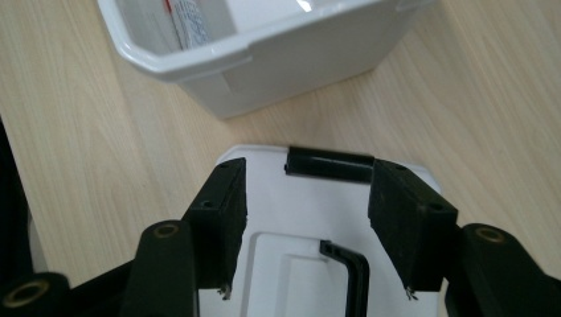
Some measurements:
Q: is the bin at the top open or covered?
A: It's open at the top.
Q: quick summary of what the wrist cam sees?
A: Black gripper fingers are over a pale lid-like piece with black parts on it, next to a light plastic bin on a wood-grain surface.
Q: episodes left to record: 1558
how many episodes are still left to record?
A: 1558 episodes
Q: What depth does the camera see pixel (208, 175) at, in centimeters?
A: approximately 24.3 centimetres
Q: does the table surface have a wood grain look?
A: Yes, it does.
